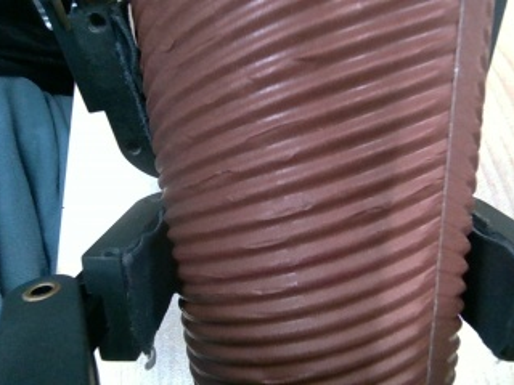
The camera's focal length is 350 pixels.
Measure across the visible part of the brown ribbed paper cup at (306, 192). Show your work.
Physical span ~ 5.8 cm
Endpoints: (164, 192), (471, 192)
Apparent span = 471 - 164 = 307 px
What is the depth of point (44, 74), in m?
0.241
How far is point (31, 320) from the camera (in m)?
0.056
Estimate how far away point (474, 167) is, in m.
0.064
